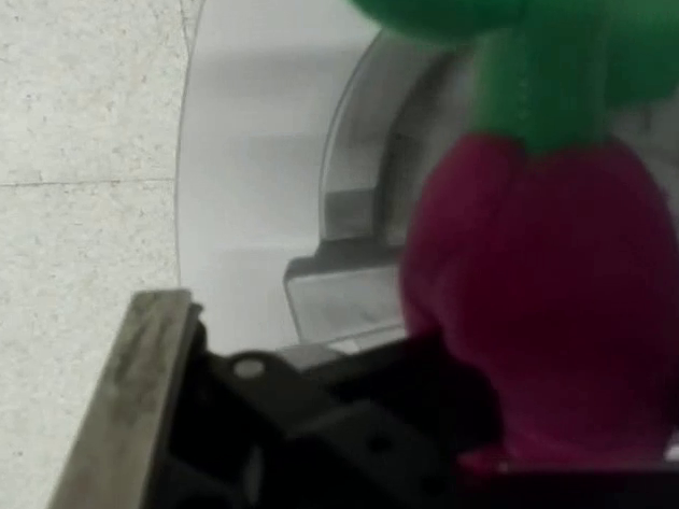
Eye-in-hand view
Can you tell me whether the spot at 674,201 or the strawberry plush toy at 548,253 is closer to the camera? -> strawberry plush toy at 548,253
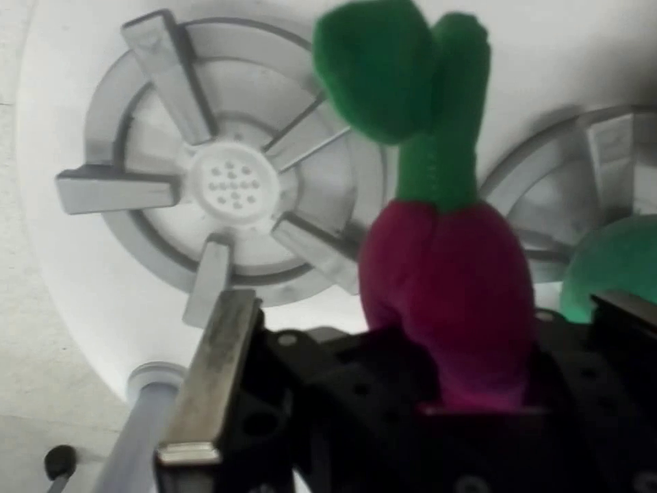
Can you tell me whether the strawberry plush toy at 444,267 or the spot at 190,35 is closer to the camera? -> strawberry plush toy at 444,267
